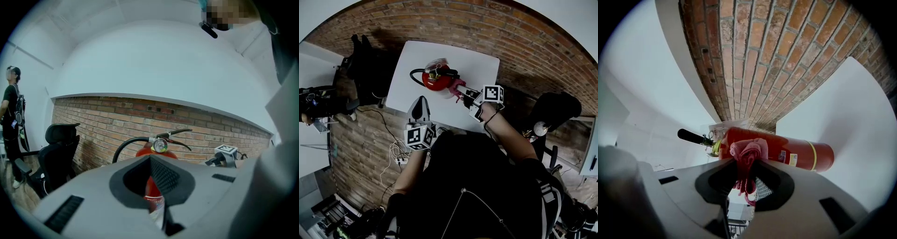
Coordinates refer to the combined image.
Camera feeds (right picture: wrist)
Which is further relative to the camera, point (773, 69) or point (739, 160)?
point (773, 69)

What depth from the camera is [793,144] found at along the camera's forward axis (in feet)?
0.52

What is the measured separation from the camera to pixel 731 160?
0.09m

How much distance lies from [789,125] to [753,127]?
664 millimetres

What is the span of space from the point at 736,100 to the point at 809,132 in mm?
564

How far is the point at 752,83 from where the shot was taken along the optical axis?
0.39 m

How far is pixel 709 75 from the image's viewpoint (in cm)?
37.3

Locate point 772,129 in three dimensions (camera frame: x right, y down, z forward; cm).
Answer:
(42.2, 10.0, 104.0)

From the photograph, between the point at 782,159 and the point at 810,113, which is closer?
the point at 782,159

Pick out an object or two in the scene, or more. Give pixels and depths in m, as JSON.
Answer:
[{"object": "bunched red cloth", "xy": [746, 155], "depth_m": 0.098}]

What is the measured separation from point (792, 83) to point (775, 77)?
0.10 meters

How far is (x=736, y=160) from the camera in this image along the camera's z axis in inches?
3.84

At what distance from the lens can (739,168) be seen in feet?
0.32

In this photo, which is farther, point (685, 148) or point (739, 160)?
point (685, 148)

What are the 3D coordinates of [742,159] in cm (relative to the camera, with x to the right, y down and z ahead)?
(-0.4, 5.3, 9.7)

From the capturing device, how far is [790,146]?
154 millimetres

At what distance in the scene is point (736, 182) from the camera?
96 mm

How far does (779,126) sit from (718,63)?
717 millimetres
